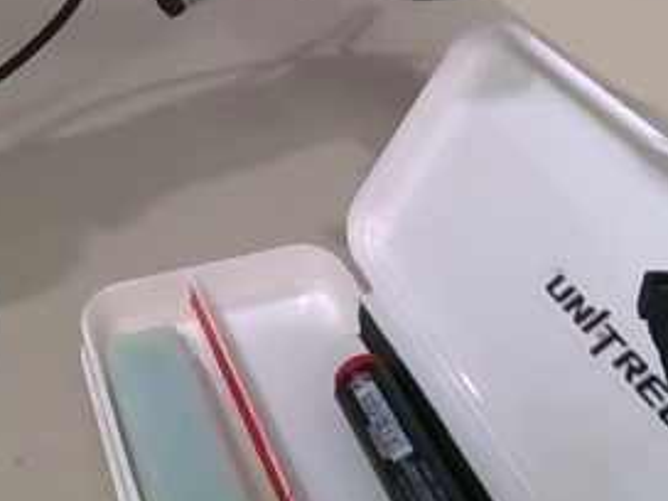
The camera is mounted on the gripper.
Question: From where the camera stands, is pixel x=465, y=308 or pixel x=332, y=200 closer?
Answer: Pixel x=465, y=308

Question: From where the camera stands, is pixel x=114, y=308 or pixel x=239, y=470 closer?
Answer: Pixel x=239, y=470

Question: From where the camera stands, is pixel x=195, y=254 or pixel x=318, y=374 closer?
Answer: Pixel x=318, y=374

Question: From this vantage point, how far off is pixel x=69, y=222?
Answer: Around 378 mm

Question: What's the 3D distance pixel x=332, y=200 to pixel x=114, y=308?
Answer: Around 110 mm

